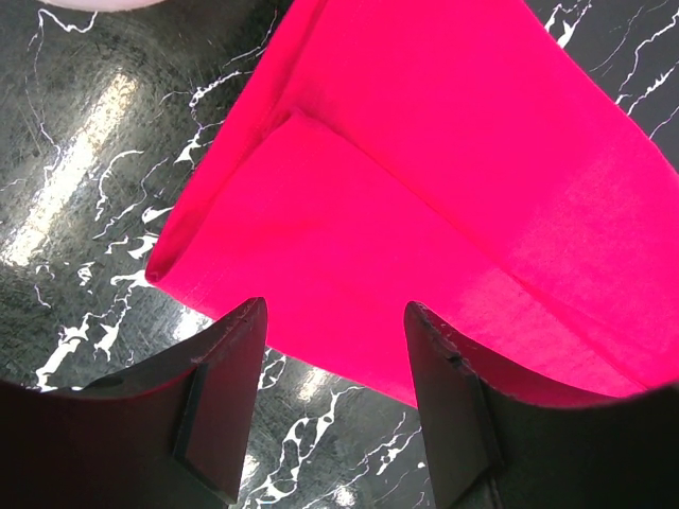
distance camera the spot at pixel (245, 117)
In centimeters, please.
Maybe 19.1cm.
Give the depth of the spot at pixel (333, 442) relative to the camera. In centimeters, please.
It's about 28.6cm away.
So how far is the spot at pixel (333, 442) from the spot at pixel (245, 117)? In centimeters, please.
About 21.9cm.
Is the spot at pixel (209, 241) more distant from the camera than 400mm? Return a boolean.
false
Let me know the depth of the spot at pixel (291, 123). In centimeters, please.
19.1cm from the camera.
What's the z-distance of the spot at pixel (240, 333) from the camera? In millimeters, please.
It's roughly 112mm from the lens.
